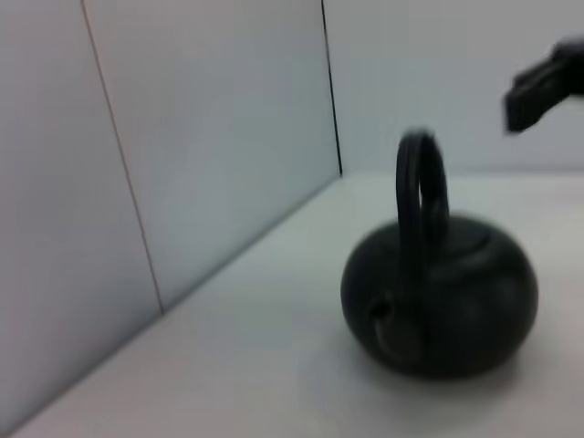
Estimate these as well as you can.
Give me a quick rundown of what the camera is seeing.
A dark, rounded kettle-like object with an upright looped handle sits on a pale surface, with light panelled walls to the left and behind. A dark, blurry part pokes in from the right edge, possibly the gripper. The whole image is fairly soft and out of focus.

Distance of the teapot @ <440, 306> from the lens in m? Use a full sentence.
The depth of the teapot @ <440, 306> is 0.337 meters.

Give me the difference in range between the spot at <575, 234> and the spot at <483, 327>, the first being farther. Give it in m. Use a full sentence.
The spot at <575, 234> sits deeper in the scene than the spot at <483, 327>, by 0.204 meters.

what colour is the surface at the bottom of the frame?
White or off-white

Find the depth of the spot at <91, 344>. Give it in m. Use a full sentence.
The camera sees the spot at <91, 344> at a depth of 0.478 meters.

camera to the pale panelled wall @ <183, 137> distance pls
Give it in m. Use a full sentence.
The pale panelled wall @ <183, 137> appears at a camera distance of 0.552 meters.

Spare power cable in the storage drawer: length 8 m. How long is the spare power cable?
8 m

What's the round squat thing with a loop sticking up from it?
Looks like a kettle or teapot

